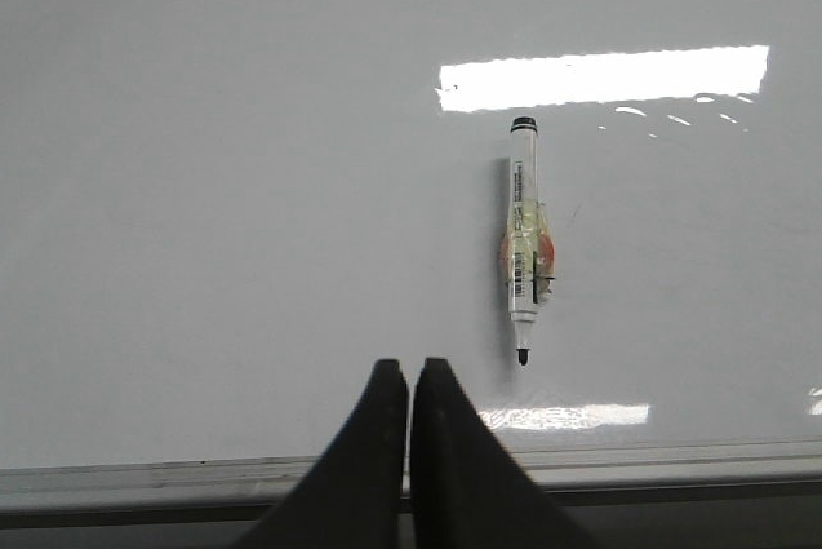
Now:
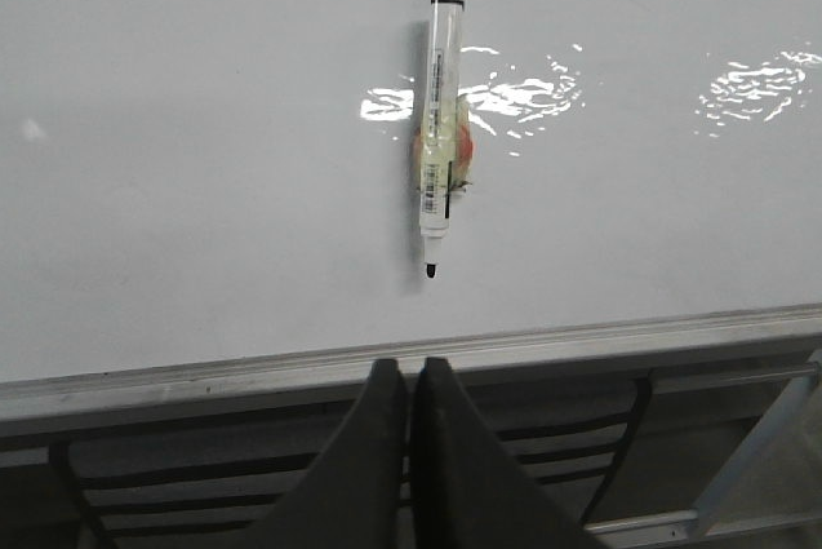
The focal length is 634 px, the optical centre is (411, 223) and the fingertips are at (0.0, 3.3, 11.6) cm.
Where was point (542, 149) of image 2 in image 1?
[618, 261]
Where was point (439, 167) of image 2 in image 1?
[525, 255]
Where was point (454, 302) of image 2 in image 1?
[548, 405]
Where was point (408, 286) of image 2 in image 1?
[500, 386]
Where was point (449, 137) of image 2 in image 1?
[532, 230]
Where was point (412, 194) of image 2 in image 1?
[501, 295]
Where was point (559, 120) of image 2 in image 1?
[630, 237]
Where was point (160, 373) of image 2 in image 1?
[254, 466]
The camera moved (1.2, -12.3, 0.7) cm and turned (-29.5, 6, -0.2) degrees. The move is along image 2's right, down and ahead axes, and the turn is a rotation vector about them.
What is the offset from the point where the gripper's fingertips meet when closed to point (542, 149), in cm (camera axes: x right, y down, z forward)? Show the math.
In image 1: (618, 261)
Lens distortion: small
Corrected for the turn = (618, 261) rotated by (29.5, -6, 0.2) degrees = (564, -83)
Disparity in y = -83 - 149 = -232 px
Pixels from centre = -83 - 223 = -306 px
Depth = (focal length × move down - pixels from centre × move ahead) / disparity = (634 × (-12.3) - (-306) × 0.7) / (-232) = (-7798.2 - (-214.2)) / (-232) = -7584 / (-232) = 32.7 cm
Right of the camera = (x - centre x) × depth / focal length = (542 - 411) × 32.7 / 634 = 6.8 cm
Down from the camera = (y - centre y) × depth / focal length = (149 - 223) × 32.7 / 634 = -3.8 cm
From the fingertips = (right, down, depth) - fingertips = (6.8, -3.8, 32.7) - (0.0, 3.3, 11.6) = (6.8, -7.1, 21.1) cm
Between the fingers? no
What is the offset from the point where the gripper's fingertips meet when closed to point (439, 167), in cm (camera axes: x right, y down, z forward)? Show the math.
In image 1: (525, 255)
Lens distortion: small
Corrected for the turn = (525, 255) rotated by (29.5, -6, 0.2) degrees = (466, -93)
Disparity in y = -93 - 167 = -260 px
Pixels from centre = -93 - 223 = -316 px
Depth = (focal length × move down - pixels from centre × move ahead) / disparity = (634 × (-12.3) - (-316) × 0.7) / (-260) = (-7798.2 - (-221.2)) / (-260) = -7577 / (-260) = 29.1 cm
Right of the camera = (x - centre x) × depth / focal length = (439 - 411) × 29.1 / 634 = 1.3 cm
Down from the camera = (y - centre y) × depth / focal length = (167 - 223) × 29.1 / 634 = -2.6 cm
From the fingertips = (right, down, depth) - fingertips = (1.3, -2.6, 29.1) - (0.0, 3.3, 11.6) = (1.3, -5.9, 17.5) cm
Between the fingers? no
